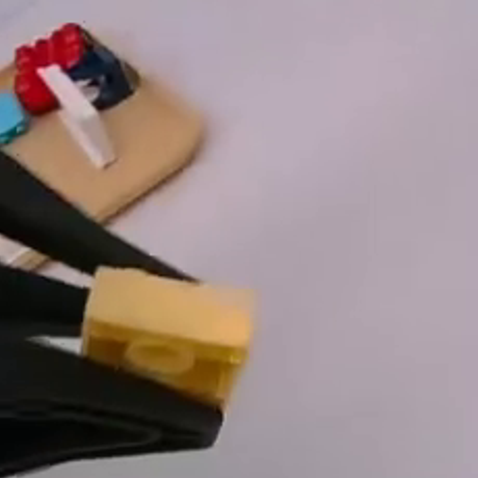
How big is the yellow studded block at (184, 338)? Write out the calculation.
Actual span ≈ 3.2 cm
Edge pixels: (84, 318), (247, 351)
Span in pixels = √((247 - 84)² + (351 - 318)²) = 166 px
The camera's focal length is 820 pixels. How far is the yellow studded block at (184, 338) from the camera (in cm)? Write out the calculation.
Depth = focal length × actual span / span in pixels = 820 × 3.2 / 166 = 15.8 cm
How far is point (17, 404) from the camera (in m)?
0.15
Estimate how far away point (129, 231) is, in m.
0.49
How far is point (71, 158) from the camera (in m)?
0.56
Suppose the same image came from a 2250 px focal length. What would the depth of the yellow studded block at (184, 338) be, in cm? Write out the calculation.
Depth = focal length × actual span / span in pixels = 2250 × 3.2 / 166 = 43.4 cm
